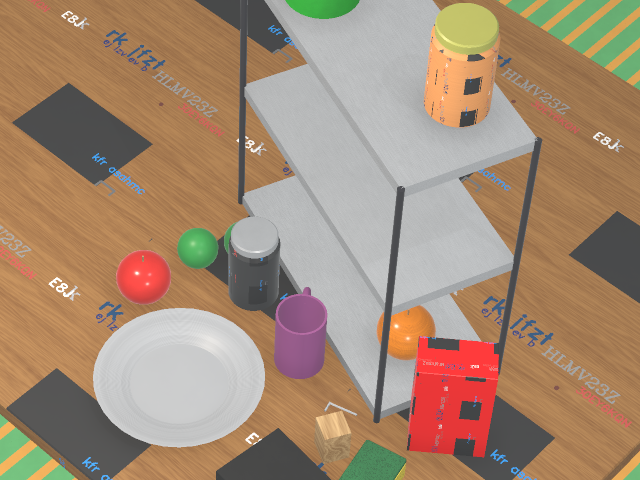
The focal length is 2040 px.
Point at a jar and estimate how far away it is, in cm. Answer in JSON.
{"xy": [462, 65], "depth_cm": 229.8}
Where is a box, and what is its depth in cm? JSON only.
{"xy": [452, 396], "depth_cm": 254.4}
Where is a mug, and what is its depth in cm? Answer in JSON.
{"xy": [300, 335], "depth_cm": 263.7}
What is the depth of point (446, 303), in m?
2.780
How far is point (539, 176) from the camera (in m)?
2.959
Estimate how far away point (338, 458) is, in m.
2.627
